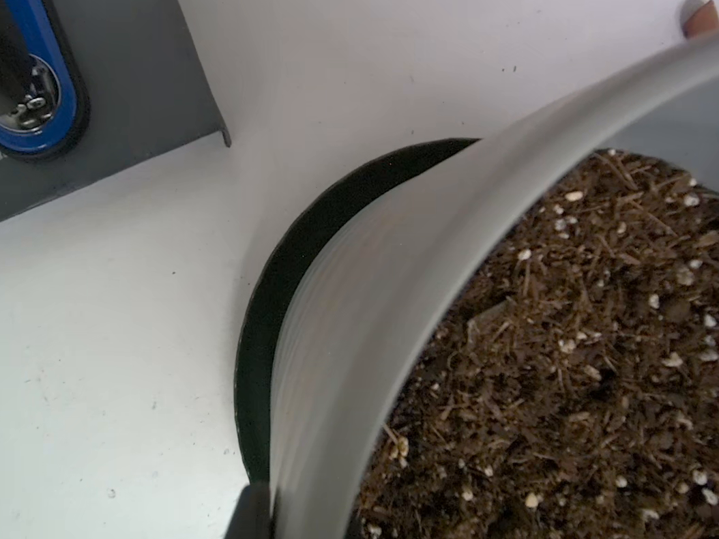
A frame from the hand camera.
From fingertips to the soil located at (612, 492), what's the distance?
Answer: 5.0in
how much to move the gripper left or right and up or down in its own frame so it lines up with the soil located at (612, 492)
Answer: right: 4.2in, down: 2.0in
